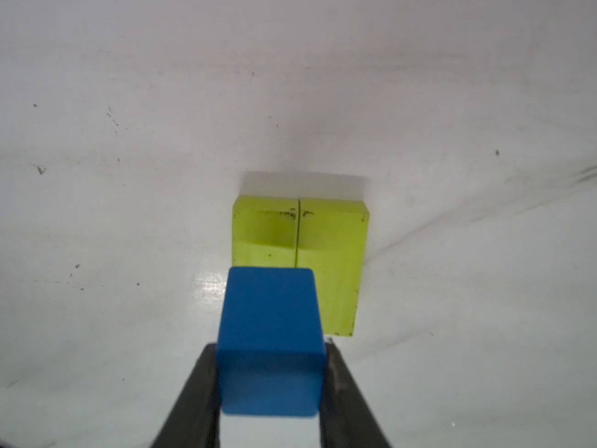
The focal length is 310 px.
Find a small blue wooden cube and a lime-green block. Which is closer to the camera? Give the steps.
Small blue wooden cube: pixel (270, 338), depth ~ 8.3 cm
Lime-green block: pixel (264, 218), depth ~ 13.5 cm
Depths: 8.3 < 13.5
Closer to the camera: small blue wooden cube
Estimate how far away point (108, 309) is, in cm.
17.7
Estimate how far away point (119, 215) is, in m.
0.159
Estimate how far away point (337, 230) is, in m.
0.133
